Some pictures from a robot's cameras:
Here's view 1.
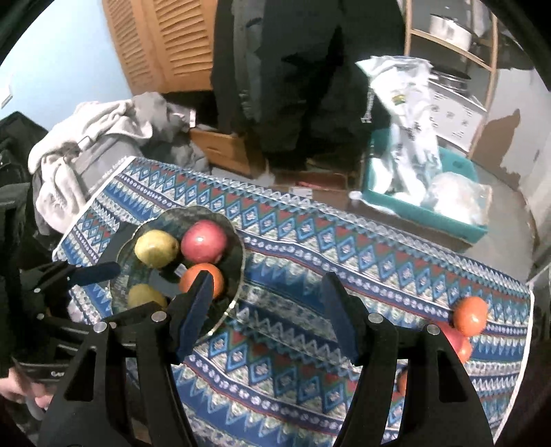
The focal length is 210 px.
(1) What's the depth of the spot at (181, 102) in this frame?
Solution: 0.839 m from the camera.
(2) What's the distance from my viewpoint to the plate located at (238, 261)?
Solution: Roughly 0.278 m from the viewpoint.
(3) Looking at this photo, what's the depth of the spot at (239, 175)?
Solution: It's 0.959 m away.
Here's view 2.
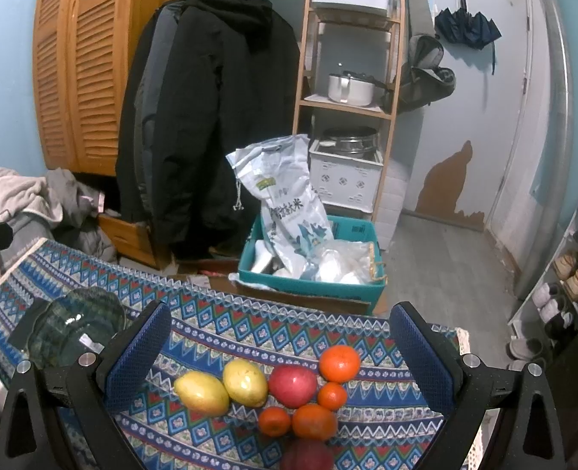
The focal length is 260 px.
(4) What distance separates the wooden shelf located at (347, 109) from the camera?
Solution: Somewhere near 0.697 m.
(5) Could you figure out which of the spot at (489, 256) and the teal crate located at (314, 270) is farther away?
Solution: the spot at (489, 256)
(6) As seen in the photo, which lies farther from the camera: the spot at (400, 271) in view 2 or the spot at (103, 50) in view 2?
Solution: The spot at (400, 271) in view 2 lies farther out.
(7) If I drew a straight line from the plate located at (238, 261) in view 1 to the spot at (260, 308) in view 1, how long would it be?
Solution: ~0.068 m
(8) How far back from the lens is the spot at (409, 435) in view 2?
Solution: Depth: 0.292 m.
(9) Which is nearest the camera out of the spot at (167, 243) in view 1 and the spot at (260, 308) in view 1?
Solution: the spot at (260, 308) in view 1
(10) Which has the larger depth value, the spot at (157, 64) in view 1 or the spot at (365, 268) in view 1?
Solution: The spot at (157, 64) in view 1 sits farther back.
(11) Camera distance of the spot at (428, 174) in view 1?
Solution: It's 0.377 m away.
